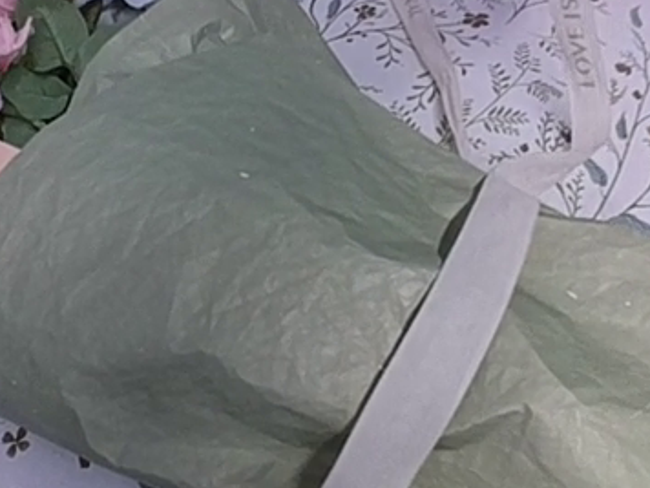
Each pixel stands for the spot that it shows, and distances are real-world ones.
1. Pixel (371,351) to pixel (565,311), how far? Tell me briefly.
About 72 millimeters.
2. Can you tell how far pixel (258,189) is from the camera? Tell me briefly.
Estimated at 200 millimeters.
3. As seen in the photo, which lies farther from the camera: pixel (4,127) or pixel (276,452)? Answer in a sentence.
It's pixel (4,127).
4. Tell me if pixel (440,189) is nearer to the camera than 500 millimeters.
yes
